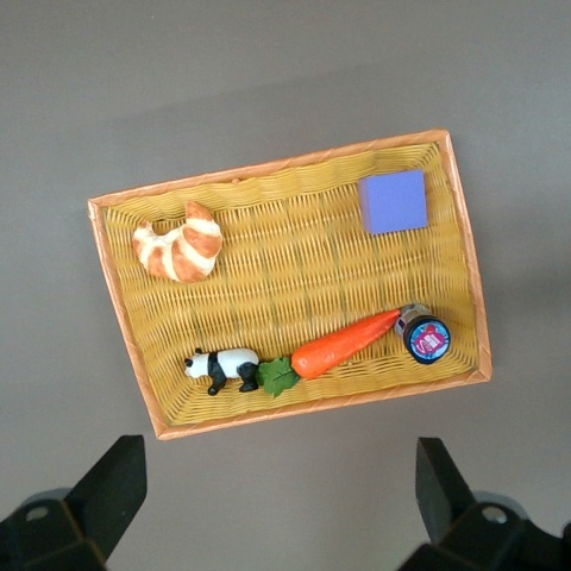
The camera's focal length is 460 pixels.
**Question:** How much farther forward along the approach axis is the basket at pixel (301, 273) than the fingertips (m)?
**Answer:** 0.404 m

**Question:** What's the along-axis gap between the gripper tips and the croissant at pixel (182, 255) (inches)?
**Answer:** 13.9 in

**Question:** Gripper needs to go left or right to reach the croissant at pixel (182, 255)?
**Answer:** left

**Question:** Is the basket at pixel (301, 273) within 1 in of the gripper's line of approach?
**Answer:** nope

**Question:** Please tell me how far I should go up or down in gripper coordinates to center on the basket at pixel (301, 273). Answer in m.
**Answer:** up: 0.048 m

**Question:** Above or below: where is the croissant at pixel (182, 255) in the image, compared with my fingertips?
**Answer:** above

